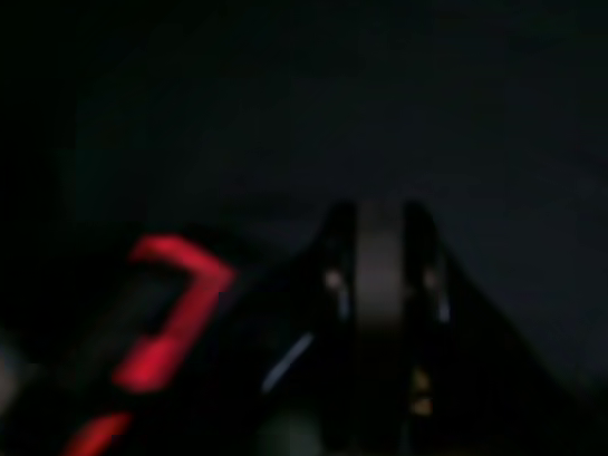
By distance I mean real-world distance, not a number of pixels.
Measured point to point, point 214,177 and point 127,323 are 7 centimeters apart.
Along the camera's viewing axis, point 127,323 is 21 centimeters out.
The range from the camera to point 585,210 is 22 centimeters.
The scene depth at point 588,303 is 21 centimeters.
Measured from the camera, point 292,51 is 25 centimeters away.
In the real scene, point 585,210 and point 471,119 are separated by 6 centimeters, point to point.
